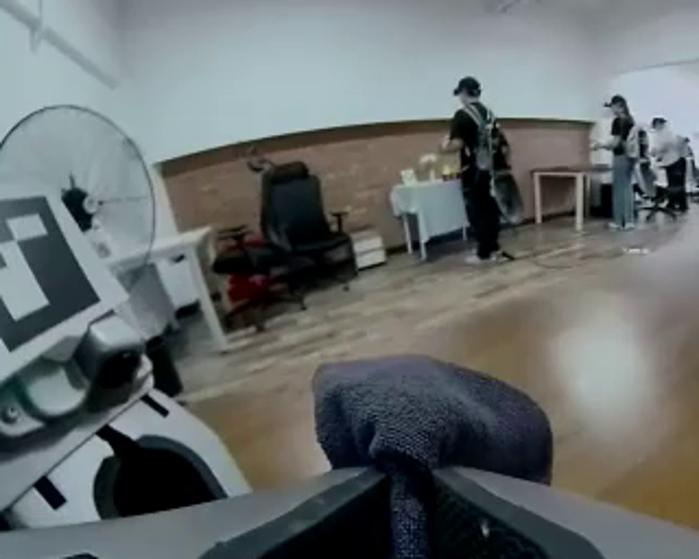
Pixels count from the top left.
the cloth near (427, 413) further than 0.7 ft from cam
(1) Yes
(2) No
Answer: (2)
Tell me the distance between the cloth near (427, 413) and the spot at (271, 319).
(1) 3.9 ft
(2) 8.4 ft
Answer: (2)
Let me know the depth of the spot at (298, 210).
(1) 19.9 ft
(2) 4.5 ft
(3) 9.4 ft
Answer: (3)
Give me the depth of the spot at (184, 68).
(1) 8.7 ft
(2) 16.9 ft
Answer: (1)
Give me the depth of the spot at (167, 79).
(1) 15.1 ft
(2) 8.6 ft
(3) 26.5 ft
Answer: (2)
For this image, determine the depth of the spot at (501, 276).
(1) 3.9 ft
(2) 8.3 ft
Answer: (2)
